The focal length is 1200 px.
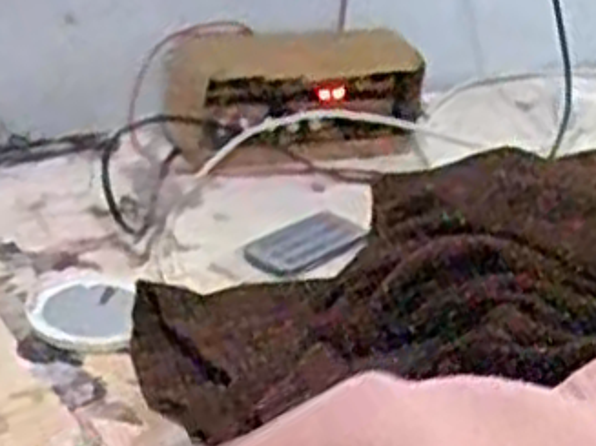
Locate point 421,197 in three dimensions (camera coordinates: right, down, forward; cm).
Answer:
(6.4, -1.3, 61.5)

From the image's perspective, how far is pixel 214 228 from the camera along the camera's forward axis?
2.581ft

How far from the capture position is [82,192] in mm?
797

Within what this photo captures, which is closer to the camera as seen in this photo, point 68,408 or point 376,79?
point 68,408

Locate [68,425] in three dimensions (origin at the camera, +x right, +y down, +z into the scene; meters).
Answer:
(-0.114, 0.101, 0.596)

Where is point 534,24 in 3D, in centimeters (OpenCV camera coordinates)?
(20.5, -17.2, 103.7)

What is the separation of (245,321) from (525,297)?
15.6 cm

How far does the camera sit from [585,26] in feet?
3.87

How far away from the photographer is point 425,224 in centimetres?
60.7

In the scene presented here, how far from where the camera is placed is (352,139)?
0.90m

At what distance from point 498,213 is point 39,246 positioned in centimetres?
30.1

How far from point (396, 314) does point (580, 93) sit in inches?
18.39

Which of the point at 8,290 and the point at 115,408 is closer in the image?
the point at 115,408

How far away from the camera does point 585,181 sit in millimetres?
582

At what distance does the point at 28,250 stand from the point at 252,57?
0.816 feet

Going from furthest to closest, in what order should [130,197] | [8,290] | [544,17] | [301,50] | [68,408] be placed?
[544,17], [301,50], [130,197], [8,290], [68,408]

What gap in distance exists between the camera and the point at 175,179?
0.83 metres

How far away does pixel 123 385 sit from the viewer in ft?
2.06

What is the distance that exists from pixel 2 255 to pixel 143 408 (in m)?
0.17

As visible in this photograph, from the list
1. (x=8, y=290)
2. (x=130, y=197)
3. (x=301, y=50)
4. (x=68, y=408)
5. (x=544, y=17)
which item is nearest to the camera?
(x=68, y=408)

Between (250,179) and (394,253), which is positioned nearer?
(394,253)

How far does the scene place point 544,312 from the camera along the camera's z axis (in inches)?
22.56

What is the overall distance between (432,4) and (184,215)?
33.5 centimetres
